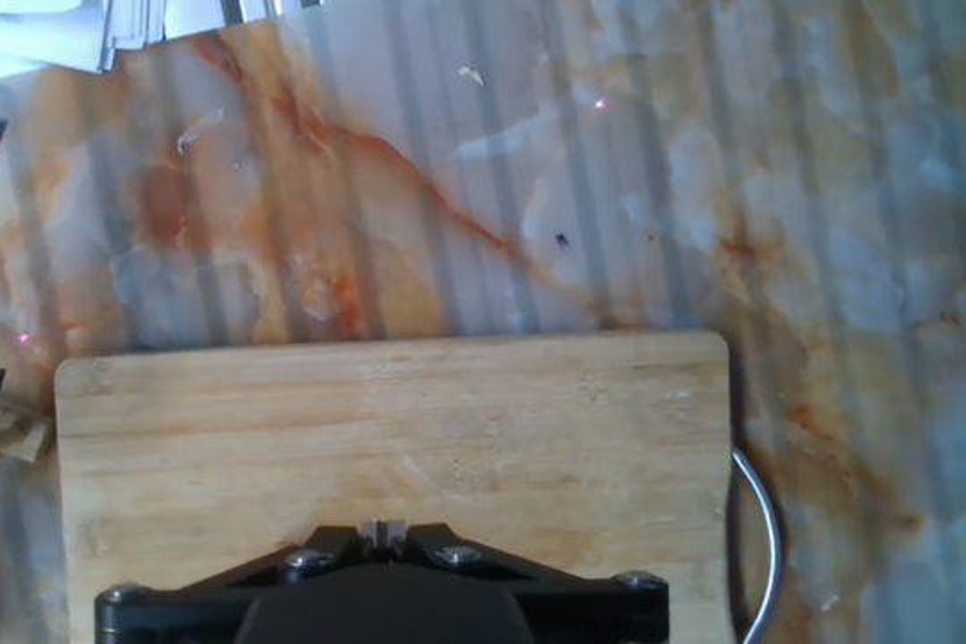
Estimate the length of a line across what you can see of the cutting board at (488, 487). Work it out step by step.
Real size: about 33.1 cm
Opposite edges: (64, 491), (727, 486)
Size in the image = sqrt((727 - 64)^2 + (491 - 486)^2) = 663 px
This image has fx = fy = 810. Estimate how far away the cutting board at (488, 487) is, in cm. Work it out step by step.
Distance from the camera = focal length * real size / size in the image = 810 * 33.1 / 663 = 40.4 cm
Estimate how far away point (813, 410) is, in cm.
43.0
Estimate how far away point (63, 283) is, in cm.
41.0
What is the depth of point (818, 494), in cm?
43.1
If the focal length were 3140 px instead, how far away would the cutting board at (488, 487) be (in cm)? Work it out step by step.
Distance from the camera = focal length * real size / size in the image = 3140 * 33.1 / 663 = 156.8 cm
